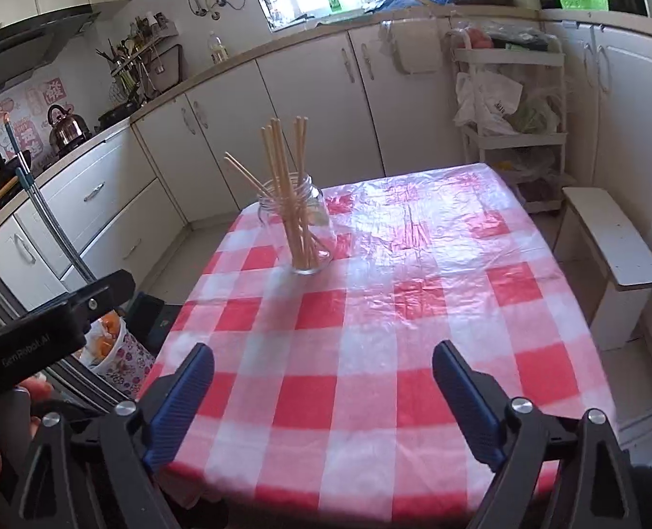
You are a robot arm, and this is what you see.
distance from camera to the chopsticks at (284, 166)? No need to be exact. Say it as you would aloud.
three hundred forty-two millimetres
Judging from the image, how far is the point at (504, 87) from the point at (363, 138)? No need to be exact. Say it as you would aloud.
five hundred eighty-six millimetres
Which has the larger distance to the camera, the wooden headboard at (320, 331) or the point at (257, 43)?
no wooden headboard visible
